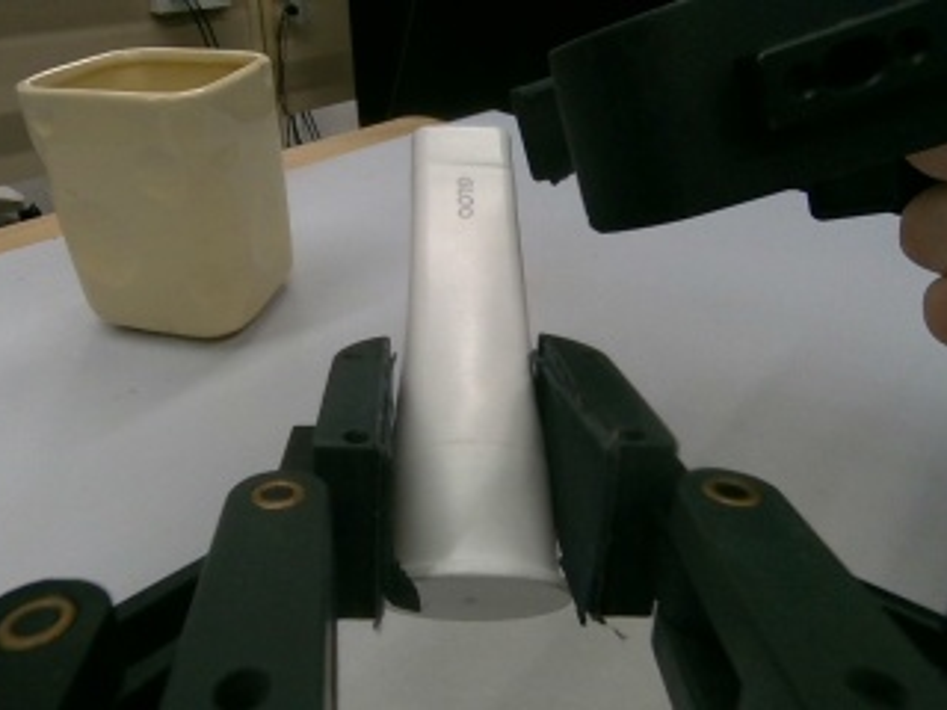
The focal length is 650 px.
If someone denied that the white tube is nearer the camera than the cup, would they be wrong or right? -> wrong
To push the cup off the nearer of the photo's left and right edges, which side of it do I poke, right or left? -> right
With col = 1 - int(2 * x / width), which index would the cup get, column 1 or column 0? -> column 1
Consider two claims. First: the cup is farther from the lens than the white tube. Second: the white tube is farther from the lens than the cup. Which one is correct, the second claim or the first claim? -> the first claim
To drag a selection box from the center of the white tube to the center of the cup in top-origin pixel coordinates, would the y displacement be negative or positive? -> negative
